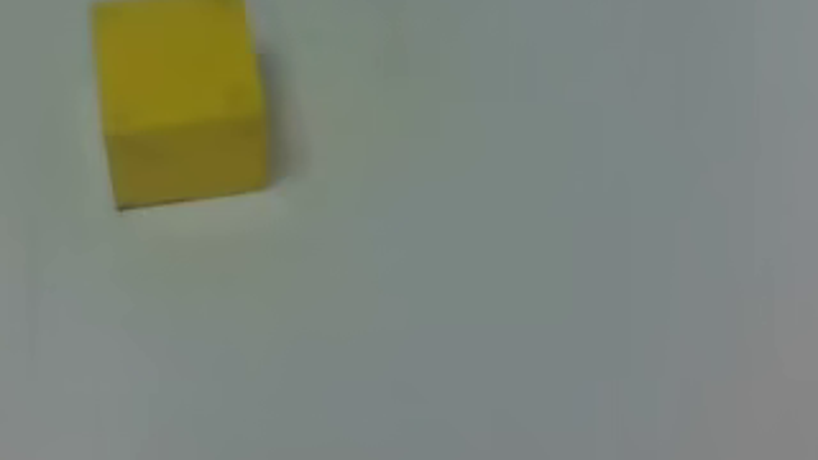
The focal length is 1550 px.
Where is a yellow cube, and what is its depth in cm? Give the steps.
Position in the image: (180, 77)
Edge pixels: (100, 106), (262, 86)
Span in pixels = √((262 - 100)² + (106 - 86)²) = 163 px
Physical span ≈ 4.0 cm
Distance = focal length · physical span / span in pixels = 1550 · 4.0 / 163 = 38.0 cm
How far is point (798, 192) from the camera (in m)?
0.415
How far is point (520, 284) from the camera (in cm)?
39.6
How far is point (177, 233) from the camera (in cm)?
40.4
